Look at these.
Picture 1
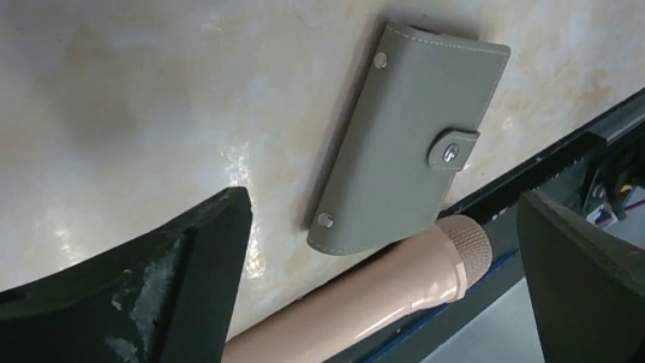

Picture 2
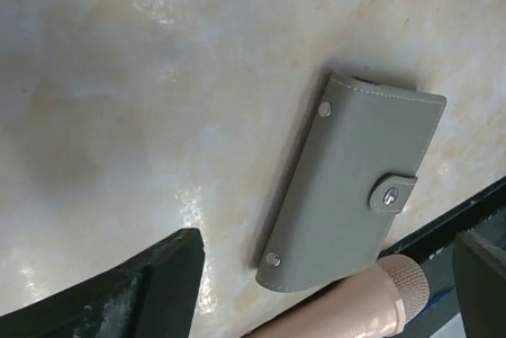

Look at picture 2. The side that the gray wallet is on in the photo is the right.
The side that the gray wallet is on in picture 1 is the right.
